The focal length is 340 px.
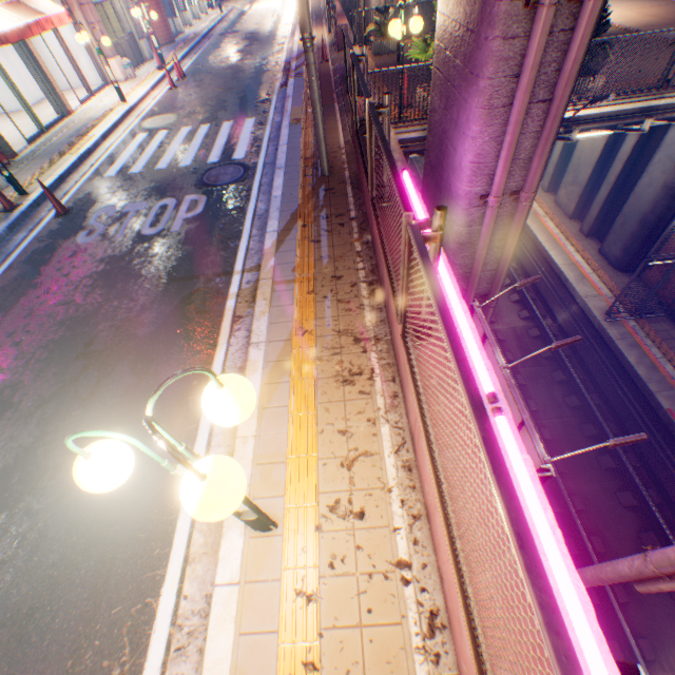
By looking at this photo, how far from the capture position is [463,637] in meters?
2.19

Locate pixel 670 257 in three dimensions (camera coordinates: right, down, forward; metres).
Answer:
(9.81, -2.35, 9.95)

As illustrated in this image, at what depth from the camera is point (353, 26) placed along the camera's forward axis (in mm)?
14055

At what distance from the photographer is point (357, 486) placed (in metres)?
3.40

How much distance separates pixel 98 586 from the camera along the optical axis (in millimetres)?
3264

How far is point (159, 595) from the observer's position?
317 centimetres

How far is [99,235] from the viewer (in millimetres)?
7527

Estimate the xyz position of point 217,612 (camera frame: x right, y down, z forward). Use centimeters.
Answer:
(-102, 234, 287)

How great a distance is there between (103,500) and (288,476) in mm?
2160

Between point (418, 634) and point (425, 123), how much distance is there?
32.7 feet

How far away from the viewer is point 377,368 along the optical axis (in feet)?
14.0

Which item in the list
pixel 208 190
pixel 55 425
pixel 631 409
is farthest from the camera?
pixel 631 409

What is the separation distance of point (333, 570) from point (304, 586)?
281mm

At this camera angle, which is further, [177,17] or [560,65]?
[177,17]

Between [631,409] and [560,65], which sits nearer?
[560,65]

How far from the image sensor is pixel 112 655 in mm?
2928

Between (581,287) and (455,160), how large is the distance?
9.98 meters

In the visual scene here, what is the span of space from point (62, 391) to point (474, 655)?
5.63 m

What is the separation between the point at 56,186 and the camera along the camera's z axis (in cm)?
927

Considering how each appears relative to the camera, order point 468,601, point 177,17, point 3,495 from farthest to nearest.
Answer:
point 177,17 > point 3,495 > point 468,601

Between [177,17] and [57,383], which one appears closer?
[57,383]

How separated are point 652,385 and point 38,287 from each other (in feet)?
51.9

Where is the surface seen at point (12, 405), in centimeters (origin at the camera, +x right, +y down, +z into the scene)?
(-459, 96, 477)
